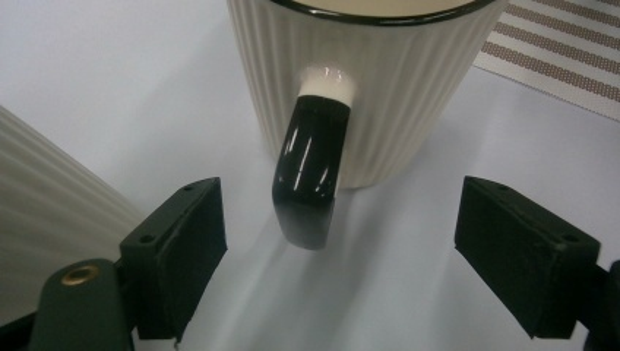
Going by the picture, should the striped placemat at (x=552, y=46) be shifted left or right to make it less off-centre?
left

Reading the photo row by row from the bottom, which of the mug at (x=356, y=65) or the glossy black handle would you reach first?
the glossy black handle

